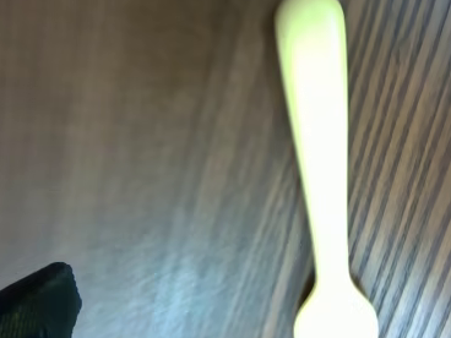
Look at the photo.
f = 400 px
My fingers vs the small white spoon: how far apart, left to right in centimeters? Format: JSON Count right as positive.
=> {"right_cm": 3}
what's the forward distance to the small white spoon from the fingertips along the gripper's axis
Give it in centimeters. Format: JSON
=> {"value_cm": 4}
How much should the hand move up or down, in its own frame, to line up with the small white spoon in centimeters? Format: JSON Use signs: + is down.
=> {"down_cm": 6}
